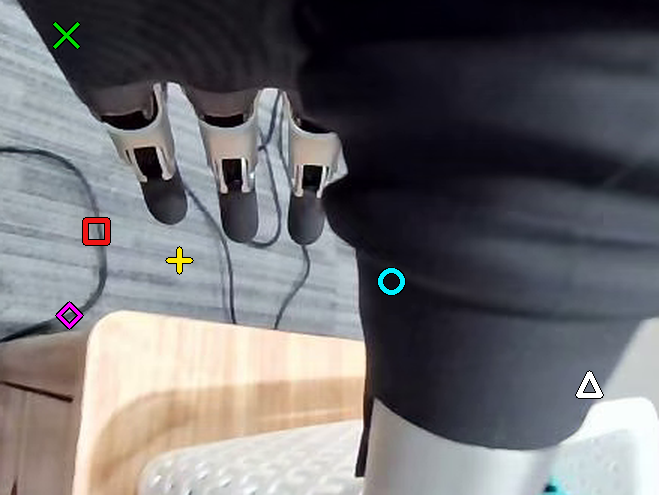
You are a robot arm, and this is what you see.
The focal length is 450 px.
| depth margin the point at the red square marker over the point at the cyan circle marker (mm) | 565 |
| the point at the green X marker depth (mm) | 80 |
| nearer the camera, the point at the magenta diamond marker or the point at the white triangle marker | point at the white triangle marker |
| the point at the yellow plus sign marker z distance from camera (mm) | 703 |
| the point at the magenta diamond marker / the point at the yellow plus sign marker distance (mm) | 174 |
